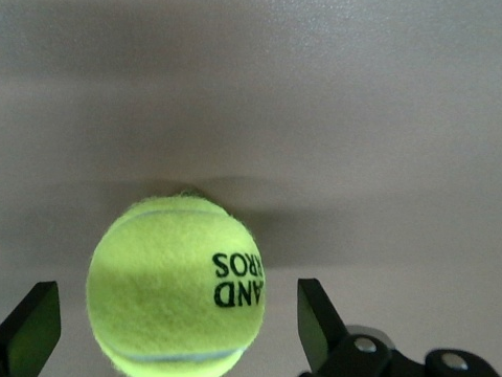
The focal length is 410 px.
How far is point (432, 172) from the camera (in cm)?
16.8
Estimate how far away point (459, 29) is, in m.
0.152
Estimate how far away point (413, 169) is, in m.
0.168
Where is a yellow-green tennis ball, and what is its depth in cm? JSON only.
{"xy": [176, 290], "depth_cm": 12.8}
